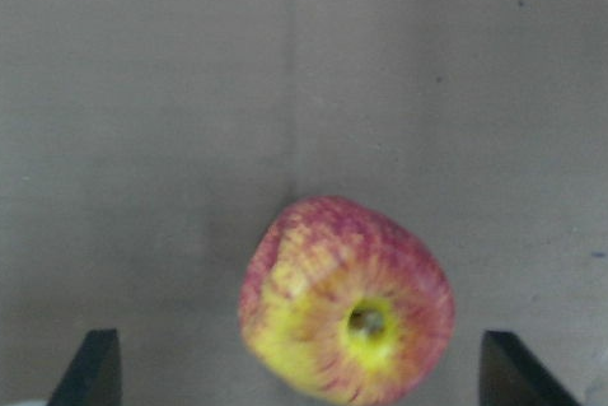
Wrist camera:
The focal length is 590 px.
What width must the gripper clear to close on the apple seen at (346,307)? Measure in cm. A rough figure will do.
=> 7 centimeters.
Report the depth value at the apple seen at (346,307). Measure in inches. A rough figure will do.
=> 7 inches.
